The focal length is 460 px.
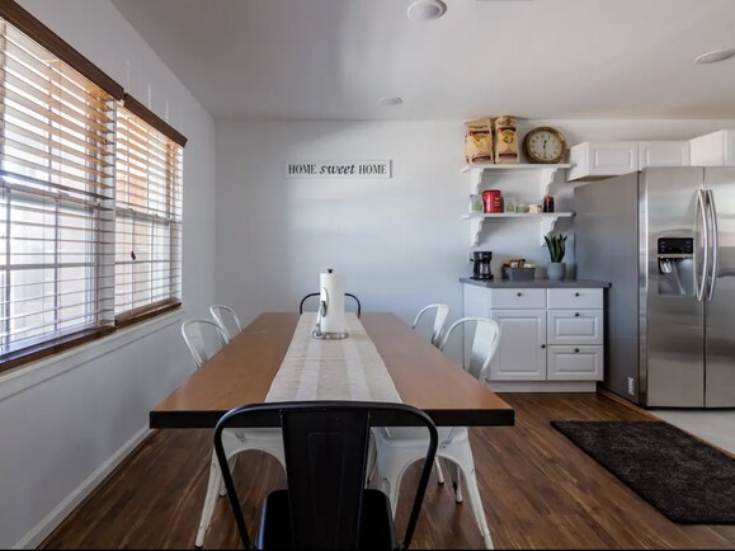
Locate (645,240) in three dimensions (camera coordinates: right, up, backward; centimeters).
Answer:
(200, 25, -326)

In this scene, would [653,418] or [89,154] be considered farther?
[653,418]

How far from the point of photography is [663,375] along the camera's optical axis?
329cm

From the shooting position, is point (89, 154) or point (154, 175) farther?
point (154, 175)

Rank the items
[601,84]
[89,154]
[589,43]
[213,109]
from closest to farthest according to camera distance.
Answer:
[89,154]
[589,43]
[601,84]
[213,109]

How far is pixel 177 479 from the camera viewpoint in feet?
7.42

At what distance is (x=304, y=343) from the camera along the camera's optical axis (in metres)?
2.03

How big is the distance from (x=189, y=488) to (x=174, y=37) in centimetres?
244

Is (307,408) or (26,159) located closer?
(307,408)

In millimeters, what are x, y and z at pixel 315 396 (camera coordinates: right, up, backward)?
(-144, -335, -1265)

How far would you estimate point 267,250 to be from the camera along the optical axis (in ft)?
14.1

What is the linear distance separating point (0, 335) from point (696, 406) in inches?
161

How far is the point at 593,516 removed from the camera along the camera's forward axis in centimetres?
187

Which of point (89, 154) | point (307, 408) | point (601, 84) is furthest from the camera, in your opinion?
point (601, 84)

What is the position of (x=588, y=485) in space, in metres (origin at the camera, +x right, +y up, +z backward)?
(1.08, -1.03, -2.22)

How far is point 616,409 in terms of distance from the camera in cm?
339

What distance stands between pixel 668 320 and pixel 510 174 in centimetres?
181

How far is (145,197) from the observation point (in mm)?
2865

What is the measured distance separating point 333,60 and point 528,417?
109 inches

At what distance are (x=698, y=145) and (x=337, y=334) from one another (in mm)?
3687

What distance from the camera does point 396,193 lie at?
4.29 metres

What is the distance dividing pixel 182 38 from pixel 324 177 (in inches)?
70.9

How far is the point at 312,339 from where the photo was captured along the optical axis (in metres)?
2.12
